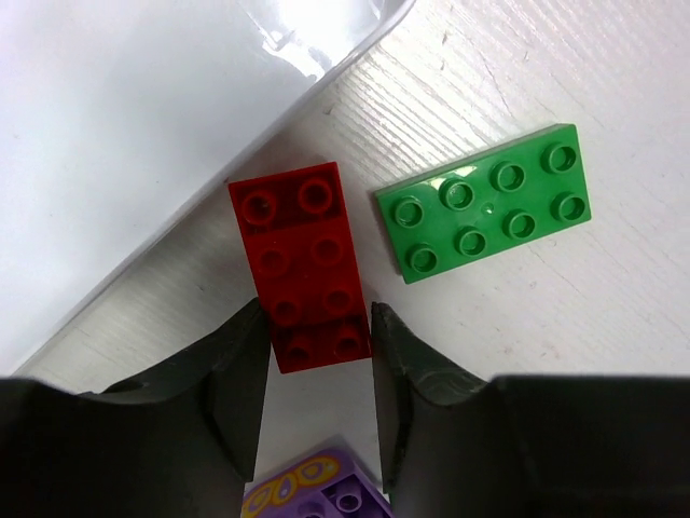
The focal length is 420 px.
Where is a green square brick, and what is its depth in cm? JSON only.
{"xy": [515, 193], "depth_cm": 13.1}
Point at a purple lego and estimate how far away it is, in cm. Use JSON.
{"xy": [325, 486], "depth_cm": 15.5}
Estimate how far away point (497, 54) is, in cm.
12.6
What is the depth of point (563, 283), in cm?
15.1
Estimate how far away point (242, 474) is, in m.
0.106
